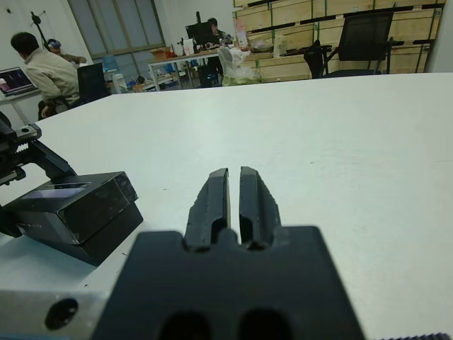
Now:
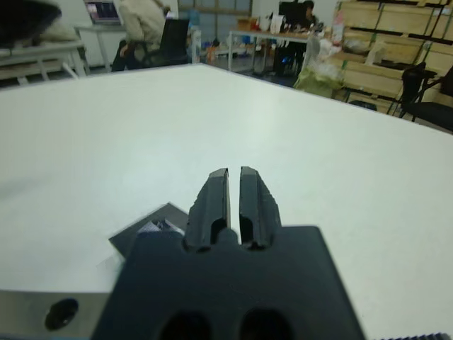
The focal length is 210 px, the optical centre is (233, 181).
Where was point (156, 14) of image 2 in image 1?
[66, 67]
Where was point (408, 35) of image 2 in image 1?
[300, 23]
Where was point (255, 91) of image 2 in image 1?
[161, 98]
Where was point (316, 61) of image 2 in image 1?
[233, 68]
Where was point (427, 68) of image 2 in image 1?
[322, 44]
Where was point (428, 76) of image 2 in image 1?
[325, 51]
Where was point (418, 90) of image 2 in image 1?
[322, 64]
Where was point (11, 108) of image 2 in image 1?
out of view
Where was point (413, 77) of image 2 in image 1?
[313, 55]
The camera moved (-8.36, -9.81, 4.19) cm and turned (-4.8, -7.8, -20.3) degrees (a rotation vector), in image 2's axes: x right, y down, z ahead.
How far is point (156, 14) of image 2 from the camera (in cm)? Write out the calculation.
Same point in image 1: (66, 67)
Lens distortion: small
With the camera's turn undone = (66, 67) rotated by (4.8, 7.8, 20.3) degrees = (150, 8)
Shift in x = 150 − 156 = -6 px, too small to triangulate
Depth ≈ 190.0 cm
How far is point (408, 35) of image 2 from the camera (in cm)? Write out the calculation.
Same point in image 1: (300, 23)
Lens distortion: too large to triangulate
Depth ≈ 199.2 cm
